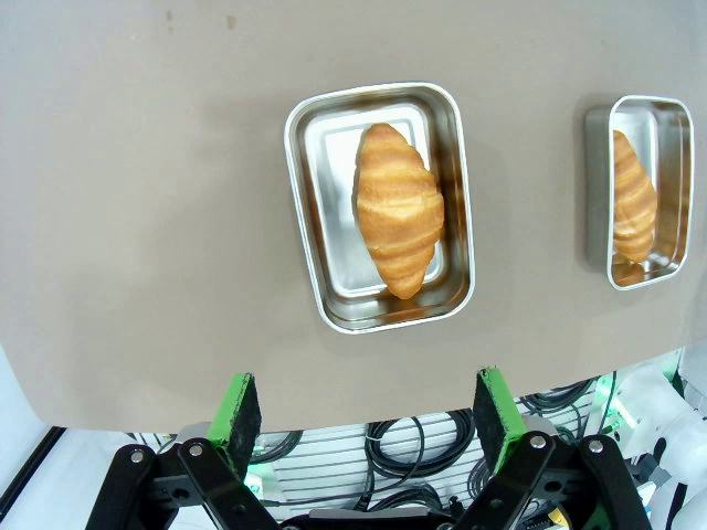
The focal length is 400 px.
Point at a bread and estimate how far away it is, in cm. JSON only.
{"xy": [399, 199], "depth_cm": 29.2}
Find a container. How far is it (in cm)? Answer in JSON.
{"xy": [325, 126], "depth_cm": 31.5}
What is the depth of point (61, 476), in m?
1.044
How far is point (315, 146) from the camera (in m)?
0.319
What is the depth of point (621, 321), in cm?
40.7
